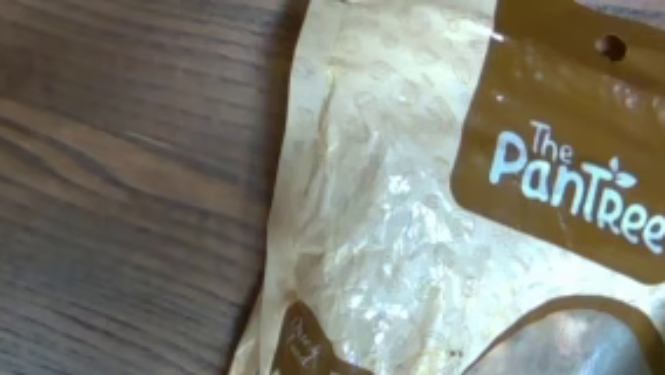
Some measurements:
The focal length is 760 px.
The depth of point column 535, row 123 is 7.7in.
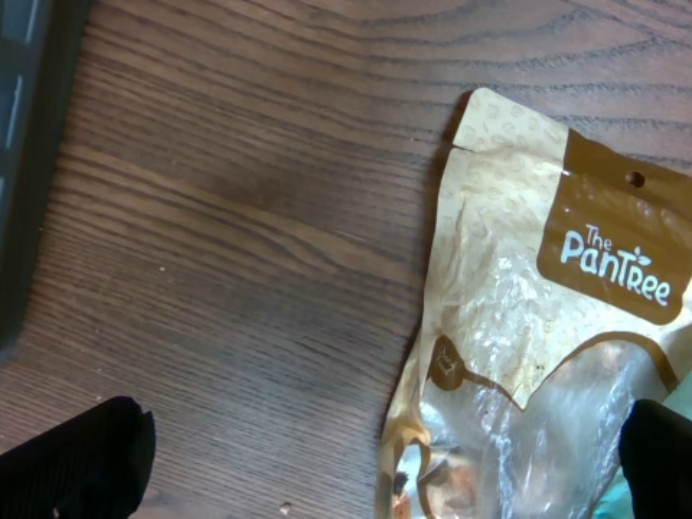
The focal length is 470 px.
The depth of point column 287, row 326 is 8.9in.
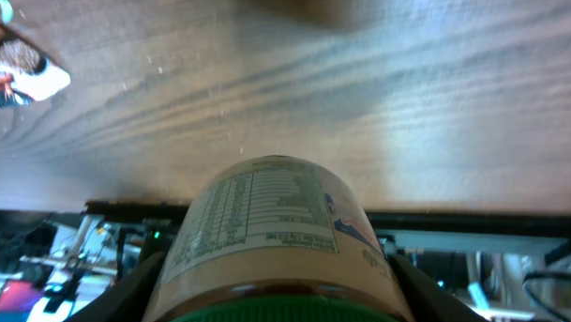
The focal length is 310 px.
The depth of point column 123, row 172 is 11.7in.
